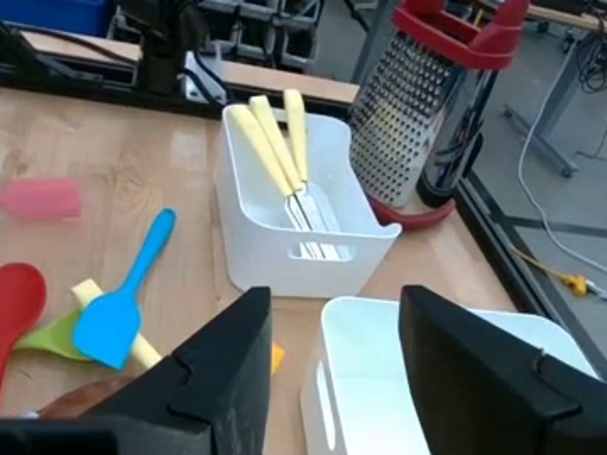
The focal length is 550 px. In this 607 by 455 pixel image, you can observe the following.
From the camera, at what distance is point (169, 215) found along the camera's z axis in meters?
0.505

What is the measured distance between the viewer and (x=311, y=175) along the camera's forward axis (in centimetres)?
58.2

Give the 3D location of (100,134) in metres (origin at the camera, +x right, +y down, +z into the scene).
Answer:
(-0.225, -0.103, 0.592)

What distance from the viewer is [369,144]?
0.591 metres

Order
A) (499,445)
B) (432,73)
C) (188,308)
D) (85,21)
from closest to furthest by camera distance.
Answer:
(499,445) < (188,308) < (432,73) < (85,21)

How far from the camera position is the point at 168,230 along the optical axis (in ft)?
1.598

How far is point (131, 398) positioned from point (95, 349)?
0.307 metres

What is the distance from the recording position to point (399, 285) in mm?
532

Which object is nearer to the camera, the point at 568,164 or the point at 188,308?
the point at 188,308

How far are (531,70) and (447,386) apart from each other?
479.5 cm

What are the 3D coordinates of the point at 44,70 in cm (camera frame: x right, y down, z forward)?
(-29.9, -18.2, 61.2)

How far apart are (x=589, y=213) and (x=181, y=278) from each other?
2831 millimetres

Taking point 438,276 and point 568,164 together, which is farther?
point 568,164

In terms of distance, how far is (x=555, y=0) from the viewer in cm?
254.1

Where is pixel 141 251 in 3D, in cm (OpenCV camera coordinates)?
(-13.7, 2.0, 45.5)

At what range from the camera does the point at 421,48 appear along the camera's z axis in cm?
53.2

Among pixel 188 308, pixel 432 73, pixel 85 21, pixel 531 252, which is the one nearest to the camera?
pixel 188 308

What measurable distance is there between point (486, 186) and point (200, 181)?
2421 millimetres

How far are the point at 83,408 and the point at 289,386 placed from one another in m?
0.152

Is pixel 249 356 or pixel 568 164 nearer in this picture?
pixel 249 356

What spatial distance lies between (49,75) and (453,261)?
502 millimetres

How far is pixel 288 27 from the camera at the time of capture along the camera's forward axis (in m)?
2.377

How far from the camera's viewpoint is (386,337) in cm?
39.2
